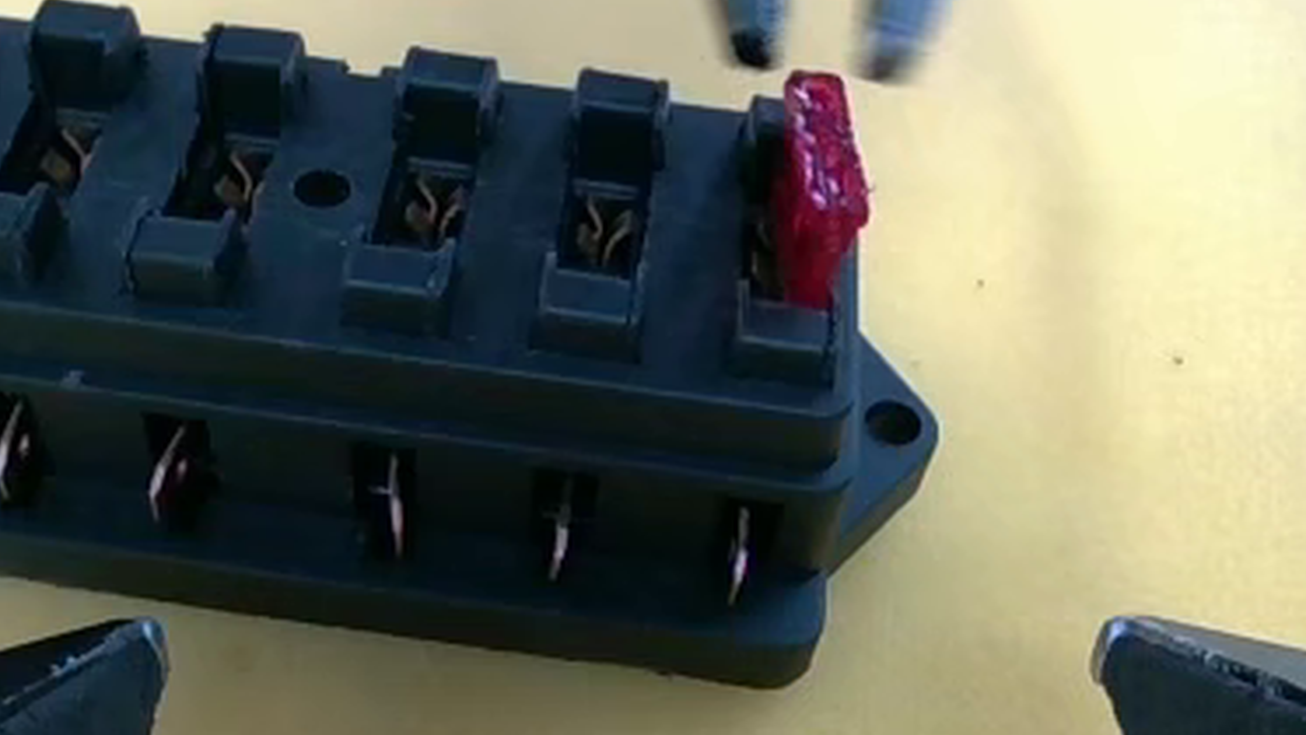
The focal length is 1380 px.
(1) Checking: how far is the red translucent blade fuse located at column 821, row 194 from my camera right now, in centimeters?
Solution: Maybe 10.9 centimeters.
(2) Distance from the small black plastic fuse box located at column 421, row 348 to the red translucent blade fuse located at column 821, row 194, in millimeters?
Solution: Estimated: 34 millimeters.
